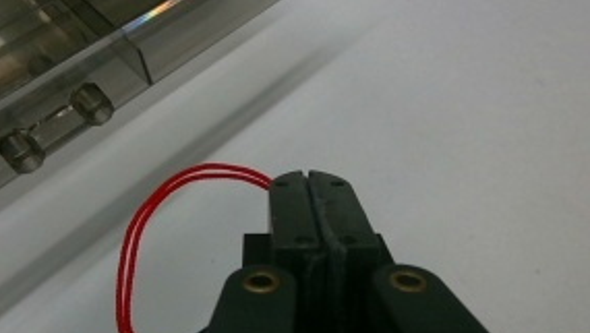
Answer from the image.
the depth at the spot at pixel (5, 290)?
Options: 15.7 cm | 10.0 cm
15.7 cm
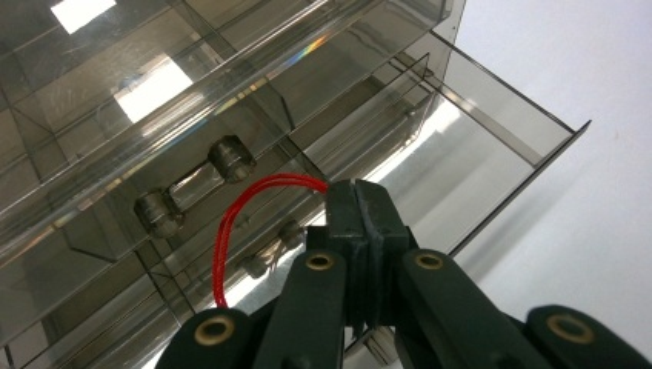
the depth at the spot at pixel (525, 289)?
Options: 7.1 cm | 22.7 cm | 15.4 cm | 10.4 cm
15.4 cm
